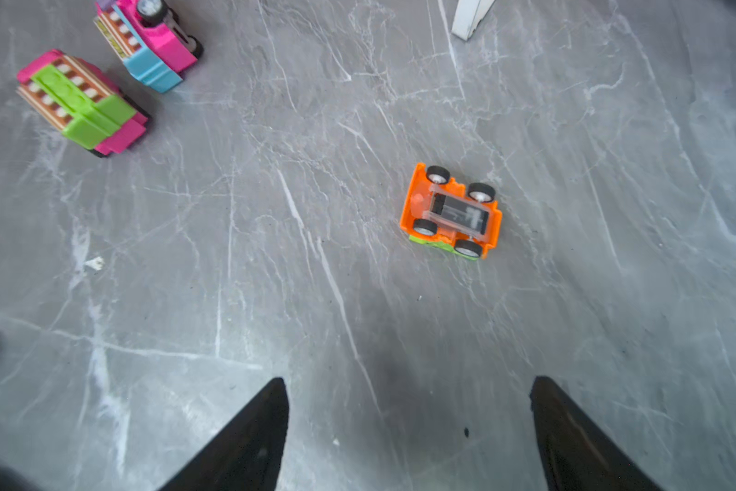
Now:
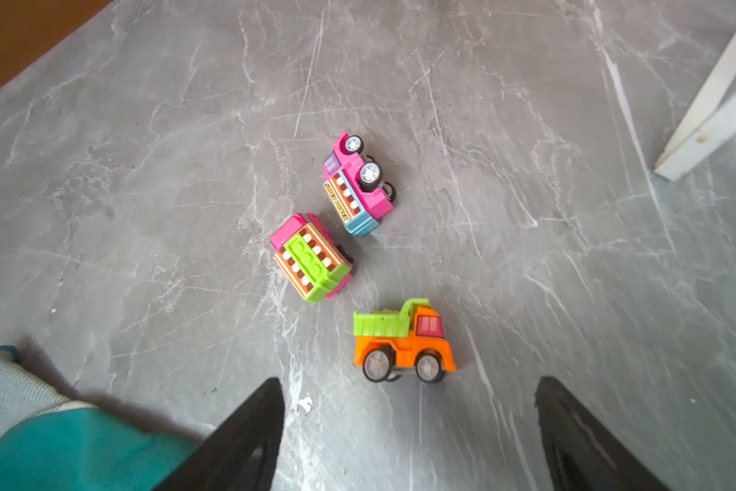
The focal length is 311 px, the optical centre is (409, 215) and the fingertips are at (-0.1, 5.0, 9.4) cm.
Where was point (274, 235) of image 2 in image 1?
[22, 73]
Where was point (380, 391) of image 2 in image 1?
[184, 239]
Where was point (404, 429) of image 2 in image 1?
[212, 268]
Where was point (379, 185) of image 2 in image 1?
[165, 22]
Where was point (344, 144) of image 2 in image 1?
out of view
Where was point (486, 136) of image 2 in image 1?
out of view
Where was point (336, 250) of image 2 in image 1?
[110, 89]
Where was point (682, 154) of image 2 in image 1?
[462, 4]
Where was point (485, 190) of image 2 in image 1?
[302, 48]
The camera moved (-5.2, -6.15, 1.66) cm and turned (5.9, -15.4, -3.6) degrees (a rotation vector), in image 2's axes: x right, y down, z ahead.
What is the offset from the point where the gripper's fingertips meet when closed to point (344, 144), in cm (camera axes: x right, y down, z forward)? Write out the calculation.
In image 1: out of view, so can't triangulate
Depth by eye ≈ 17.9 cm
Right of the camera ≈ -3.8 cm
Down from the camera ≈ -3.8 cm
From the fingertips = (right, down, depth) - fingertips = (-3.8, -3.8, 17.9) - (-0.1, 5.0, 9.4) = (-3.7, -8.8, 8.5) cm
Would closing now pinch that exact spot? no
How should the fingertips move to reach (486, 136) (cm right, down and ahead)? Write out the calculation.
In image 1: out of view, so can't triangulate
Depth by eye ≈ 20.0 cm
Right of the camera ≈ 5.0 cm
Down from the camera ≈ -4.7 cm
From the fingertips = (right, down, depth) - fingertips = (5.0, -4.7, 20.0) - (-0.1, 5.0, 9.4) = (5.1, -9.7, 10.6) cm
Would closing now pinch that exact spot? no
